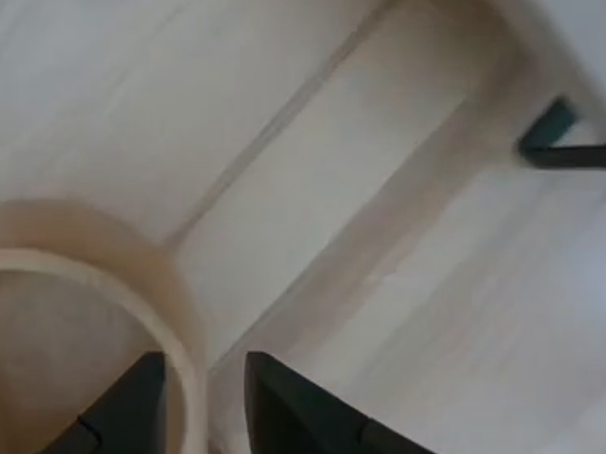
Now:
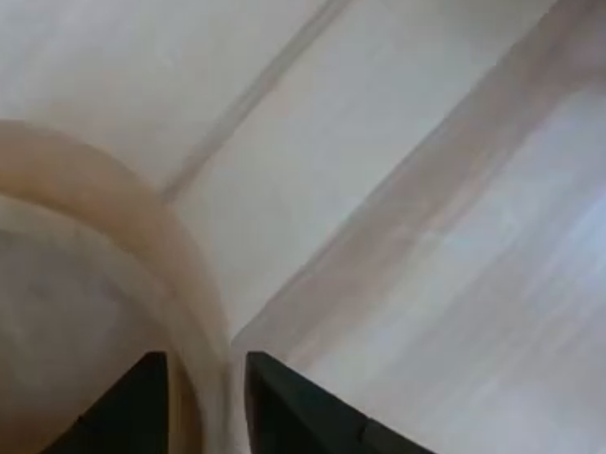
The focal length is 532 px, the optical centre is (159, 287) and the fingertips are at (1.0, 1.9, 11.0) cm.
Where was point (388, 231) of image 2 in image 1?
[342, 276]
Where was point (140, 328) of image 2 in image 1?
[146, 349]
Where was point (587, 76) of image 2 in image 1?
[492, 156]
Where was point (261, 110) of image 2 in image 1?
[237, 185]
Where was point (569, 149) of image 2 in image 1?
[485, 211]
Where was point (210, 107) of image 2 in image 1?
[198, 184]
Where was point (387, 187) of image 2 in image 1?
[339, 241]
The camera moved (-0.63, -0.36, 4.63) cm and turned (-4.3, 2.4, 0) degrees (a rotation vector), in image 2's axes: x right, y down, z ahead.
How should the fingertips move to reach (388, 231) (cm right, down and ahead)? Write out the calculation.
In image 1: (342, 276)
Lens distortion: small
Without the rotation = (342, 276) rotated by (4.3, -2.4, 0) degrees = (318, 236)
Shift in x = 318 - 388 = -70 px
Pixels from centre = 318 - 159 = 159 px
Depth = (focal length · move right - pixels from centre · move ahead) / shift = (532 · (-0.63) - 159 · 4.63) / (-70) = (-335.16 - 736.17) / (-70) = -1071.33 / (-70) = 15.3 cm
Right of the camera = (x - centre x) · depth / focal length = (388 - 159) · 15.3 / 532 = 6.6 cm
Down from the camera = (y - centre y) · depth / focal length = (231 - 287) · 15.3 / 532 = -1.6 cm
From the fingertips = (right, down, depth) - fingertips = (6.6, -1.6, 15.3) - (1.0, 1.9, 11.0) = (5.6, -3.5, 4.3) cm
Between the fingers? no
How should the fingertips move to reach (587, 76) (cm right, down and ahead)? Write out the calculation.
In image 1: (492, 156)
Lens distortion: small
Without the rotation = (492, 156) rotated by (4.3, -2.4, 0) degrees = (468, 117)
Shift in x = 468 - 587 = -119 px
Pixels from centre = 468 - 159 = 309 px
Depth = (focal length · move right - pixels from centre · move ahead) / shift = (532 · (-0.63) - 309 · 4.63) / (-119) = (-335.16 - 1430.67) / (-119) = -1765.83 / (-119) = 14.8 cm
Right of the camera ≈ 12.1 cm
Down from the camera ≈ -6.0 cm
From the fingertips = (right, down, depth) - fingertips = (12.1, -6.0, 14.8) - (1.0, 1.9, 11.0) = (11.1, -7.9, 3.8) cm
Between the fingers? no
